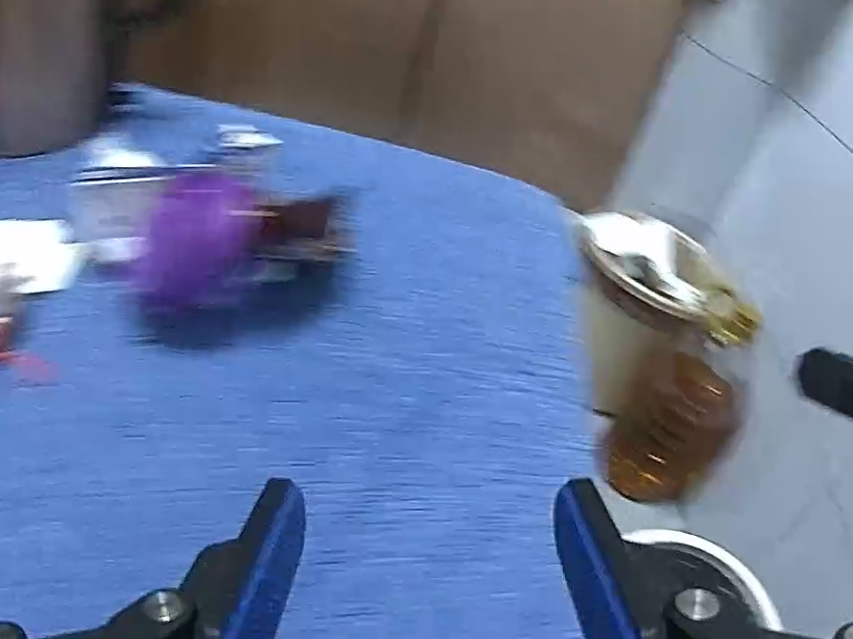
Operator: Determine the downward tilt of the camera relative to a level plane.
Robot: around 39°
